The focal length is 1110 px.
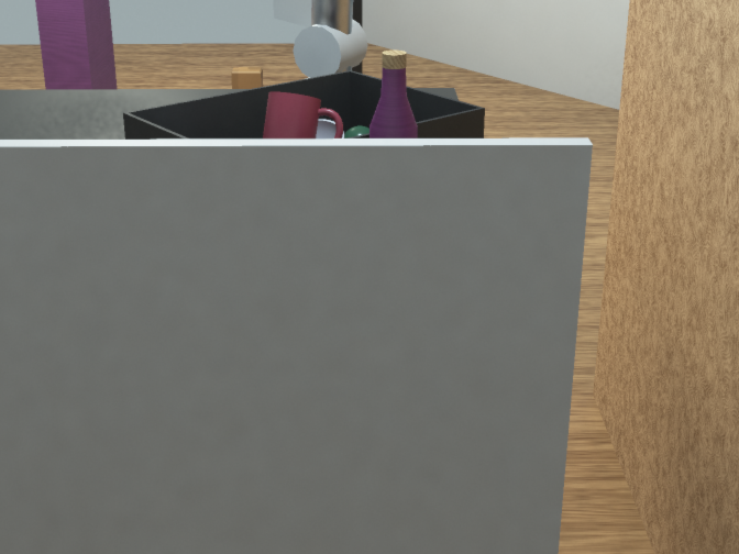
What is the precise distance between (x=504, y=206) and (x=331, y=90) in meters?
0.852

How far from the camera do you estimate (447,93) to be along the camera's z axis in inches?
82.61

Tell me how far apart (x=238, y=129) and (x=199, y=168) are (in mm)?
739

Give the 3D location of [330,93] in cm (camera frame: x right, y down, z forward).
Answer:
(-6.1, -28.7, 173.1)

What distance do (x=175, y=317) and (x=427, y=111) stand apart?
75.6 centimetres

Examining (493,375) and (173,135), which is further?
(173,135)

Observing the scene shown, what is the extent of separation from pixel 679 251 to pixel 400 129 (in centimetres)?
62.7

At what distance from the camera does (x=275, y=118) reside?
147.0 centimetres

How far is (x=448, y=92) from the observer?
2.106 metres

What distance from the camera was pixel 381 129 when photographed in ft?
4.457

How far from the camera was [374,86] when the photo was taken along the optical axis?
170.4cm

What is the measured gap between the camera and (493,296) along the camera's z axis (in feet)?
3.156

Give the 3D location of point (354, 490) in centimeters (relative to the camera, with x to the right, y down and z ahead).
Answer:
(-1.4, 20.1, 104.1)

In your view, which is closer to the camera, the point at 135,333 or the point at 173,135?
the point at 135,333

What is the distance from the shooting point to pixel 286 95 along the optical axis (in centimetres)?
146.4

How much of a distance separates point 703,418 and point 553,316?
0.769m

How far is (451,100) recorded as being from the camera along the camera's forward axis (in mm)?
1577

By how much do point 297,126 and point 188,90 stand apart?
0.724 meters

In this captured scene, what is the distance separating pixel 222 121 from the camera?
161.8 centimetres

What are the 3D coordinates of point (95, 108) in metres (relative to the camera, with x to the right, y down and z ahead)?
(-0.500, -0.308, 2.007)
